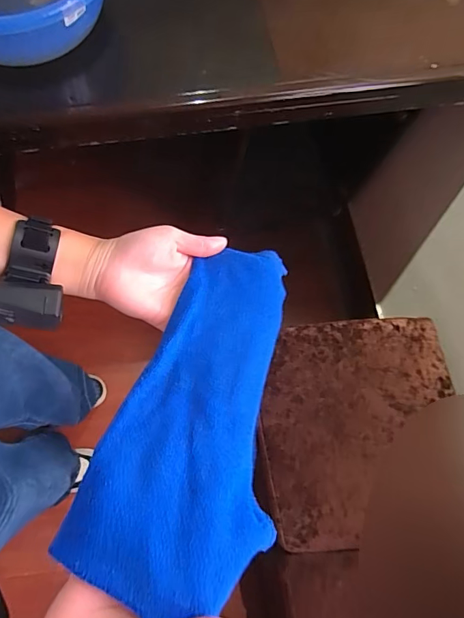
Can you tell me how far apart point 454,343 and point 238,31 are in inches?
36.20

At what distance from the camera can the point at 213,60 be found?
1182 millimetres

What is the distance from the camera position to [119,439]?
289mm

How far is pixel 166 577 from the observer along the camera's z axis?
0.27 m

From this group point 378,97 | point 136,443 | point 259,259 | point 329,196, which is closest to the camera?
point 136,443

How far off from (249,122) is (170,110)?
5.06 inches

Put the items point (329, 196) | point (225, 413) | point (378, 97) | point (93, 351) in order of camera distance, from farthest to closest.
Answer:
point (329, 196), point (93, 351), point (378, 97), point (225, 413)

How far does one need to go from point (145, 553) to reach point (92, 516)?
40 millimetres

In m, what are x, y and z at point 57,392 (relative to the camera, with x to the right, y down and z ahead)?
(-0.347, 0.162, 0.790)

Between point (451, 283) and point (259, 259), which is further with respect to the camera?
point (451, 283)

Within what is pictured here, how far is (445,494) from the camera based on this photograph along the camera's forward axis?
1.06 m

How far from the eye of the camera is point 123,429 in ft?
0.96

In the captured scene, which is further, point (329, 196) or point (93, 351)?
point (329, 196)

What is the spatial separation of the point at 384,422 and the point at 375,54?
67.8cm

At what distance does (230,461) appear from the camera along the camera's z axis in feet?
1.04

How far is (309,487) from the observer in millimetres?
877

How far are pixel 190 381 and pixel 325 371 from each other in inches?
26.24

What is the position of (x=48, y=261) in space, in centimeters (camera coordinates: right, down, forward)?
(-15.0, -3.8, 31.8)

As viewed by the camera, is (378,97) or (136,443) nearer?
(136,443)

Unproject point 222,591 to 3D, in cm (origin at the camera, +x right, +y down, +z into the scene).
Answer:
(-1.1, 17.7, 28.2)

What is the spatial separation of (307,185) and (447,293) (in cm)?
54.0

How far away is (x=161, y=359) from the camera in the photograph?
0.33 meters

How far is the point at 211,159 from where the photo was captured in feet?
4.61
